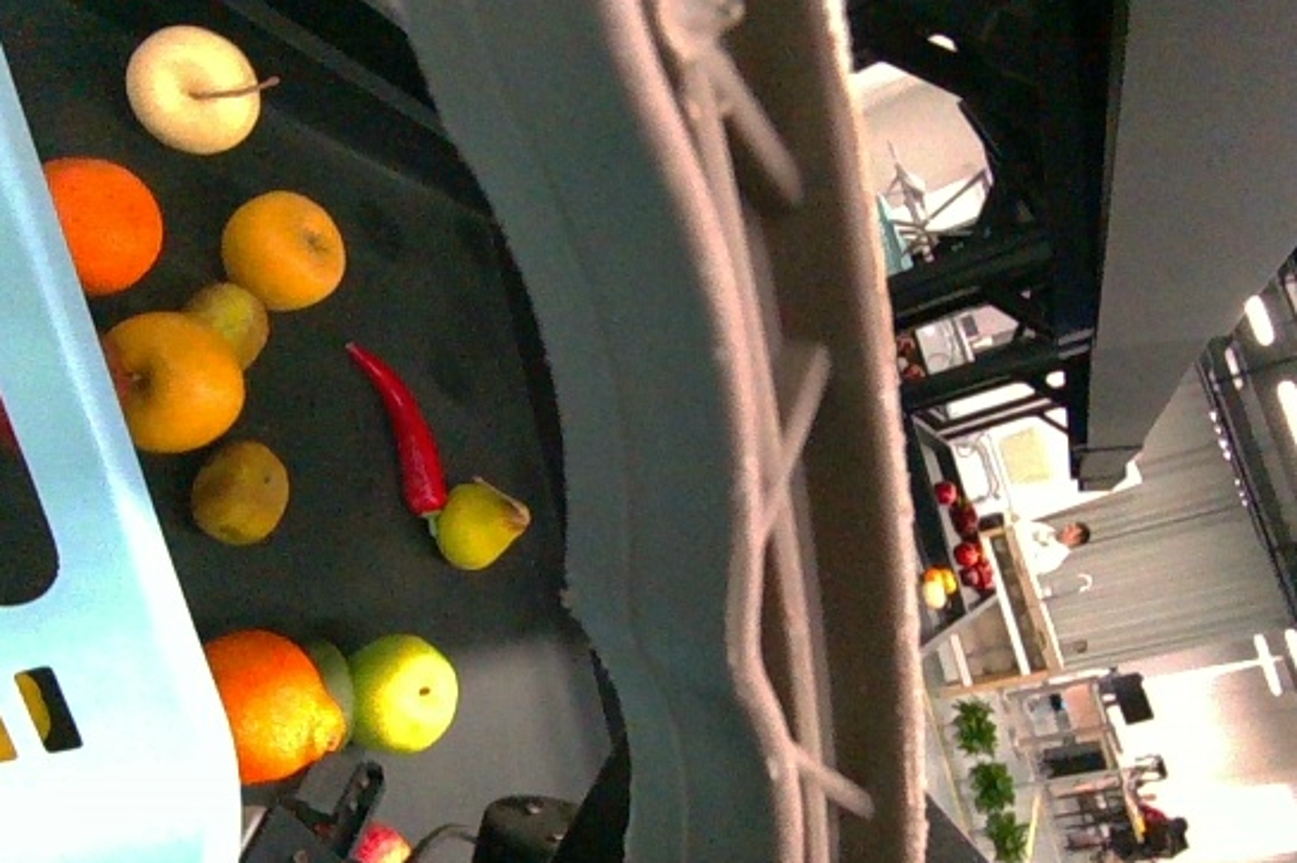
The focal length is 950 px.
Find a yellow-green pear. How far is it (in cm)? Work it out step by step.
Position in the image: (478, 523)
Edges: (444, 555), (505, 494)
Span in the image = √((505 − 444)² + (555 − 494)²) = 86 px
Actual span ≈ 7.0 cm
Distance from the camera = focal length × actual span ÷ span in the image = 950 × 7.0 ÷ 86 = 77.3 cm
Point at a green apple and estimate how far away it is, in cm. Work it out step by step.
Position in the image: (404, 690)
Edges: (401, 634), (409, 753)
Span in the image = √((409 − 401)² + (753 − 634)²) = 119 px
Actual span ≈ 7.9 cm
Distance from the camera = focal length × actual span ÷ span in the image = 950 × 7.9 ÷ 119 = 63.1 cm
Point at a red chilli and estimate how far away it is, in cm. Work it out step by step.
Position in the image: (404, 423)
Edges: (376, 356), (436, 512)
Span in the image = √((436 − 376)² + (512 − 356)²) = 167 px
Actual span ≈ 13.4 cm
Distance from the camera = focal length × actual span ÷ span in the image = 950 × 13.4 ÷ 167 = 76.2 cm
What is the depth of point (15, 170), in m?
0.19
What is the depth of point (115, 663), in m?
0.23
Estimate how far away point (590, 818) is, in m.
0.08
